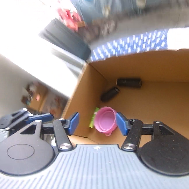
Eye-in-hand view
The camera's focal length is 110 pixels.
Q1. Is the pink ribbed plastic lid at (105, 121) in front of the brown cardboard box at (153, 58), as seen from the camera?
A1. no

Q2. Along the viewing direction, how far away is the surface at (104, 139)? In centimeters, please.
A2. 30.1

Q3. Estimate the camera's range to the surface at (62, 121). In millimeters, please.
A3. 98

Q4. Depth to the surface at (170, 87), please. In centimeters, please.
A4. 23.6

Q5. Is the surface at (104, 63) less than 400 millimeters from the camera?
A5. yes

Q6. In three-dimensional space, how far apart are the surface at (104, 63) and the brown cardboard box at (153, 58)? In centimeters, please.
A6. 14.0

